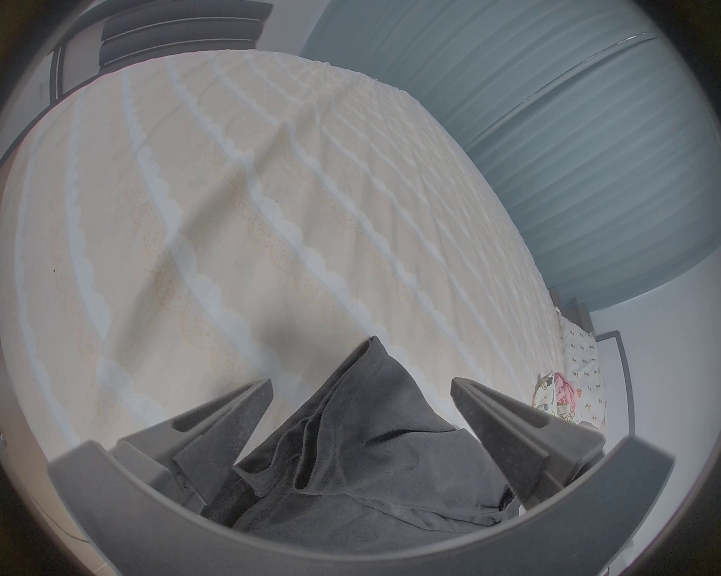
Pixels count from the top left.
I want to know how far pixel column 193, row 399 is from pixel column 421, row 319. Measure in centimetres.

About 20.1 cm

Tell me how far it is between pixel column 181, row 318 and pixel column 424, row 409. Measure in centimetres.

About 19.3 cm

In terms of distance to the camera, which is greater: pixel column 424, row 409 or pixel column 193, row 399?

Pixel column 424, row 409

How far does pixel column 427, row 356 lie from the point of view of this shot in centimetres?

About 18.8 cm

For my depth test, please say which of pixel column 181, row 318 and pixel column 421, row 319 is the farther object.

Pixel column 421, row 319

